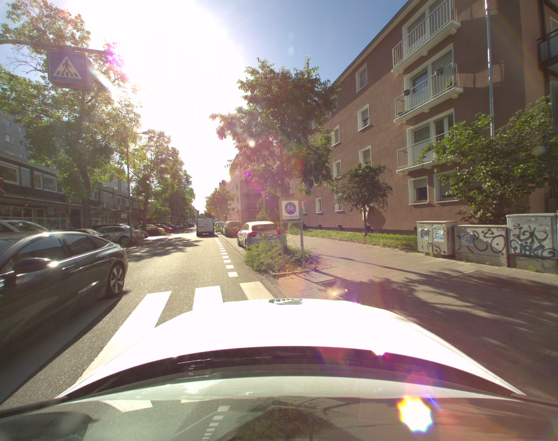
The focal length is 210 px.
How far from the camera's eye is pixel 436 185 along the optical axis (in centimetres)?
1029

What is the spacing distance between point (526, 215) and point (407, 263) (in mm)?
5400

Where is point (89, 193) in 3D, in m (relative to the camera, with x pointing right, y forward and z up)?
(-12.54, 13.56, 1.66)

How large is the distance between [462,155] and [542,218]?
290cm

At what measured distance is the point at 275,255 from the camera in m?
6.81

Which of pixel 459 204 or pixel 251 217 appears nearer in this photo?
pixel 459 204

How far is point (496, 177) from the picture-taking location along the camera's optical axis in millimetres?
6241

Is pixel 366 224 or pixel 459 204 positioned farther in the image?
pixel 366 224

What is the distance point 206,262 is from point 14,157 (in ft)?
69.8

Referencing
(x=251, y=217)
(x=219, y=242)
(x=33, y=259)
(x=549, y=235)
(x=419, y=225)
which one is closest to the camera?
(x=33, y=259)

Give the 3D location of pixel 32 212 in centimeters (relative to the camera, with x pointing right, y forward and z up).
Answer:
(-2186, 1825, 59)

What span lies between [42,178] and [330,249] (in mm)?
27116

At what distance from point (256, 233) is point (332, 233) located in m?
7.52

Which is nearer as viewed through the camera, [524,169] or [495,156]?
[524,169]

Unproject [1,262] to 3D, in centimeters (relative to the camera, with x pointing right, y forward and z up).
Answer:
(-328, 243, -50)

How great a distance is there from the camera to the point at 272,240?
9.70 meters

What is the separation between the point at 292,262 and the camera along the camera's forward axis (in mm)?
6660

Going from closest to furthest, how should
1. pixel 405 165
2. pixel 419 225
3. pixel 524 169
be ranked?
pixel 524 169, pixel 419 225, pixel 405 165

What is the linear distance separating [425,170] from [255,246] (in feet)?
31.0

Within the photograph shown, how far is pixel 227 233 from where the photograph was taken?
19.5m

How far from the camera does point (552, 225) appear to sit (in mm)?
4535

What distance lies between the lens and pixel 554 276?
4.34 m

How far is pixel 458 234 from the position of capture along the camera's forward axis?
6202 mm
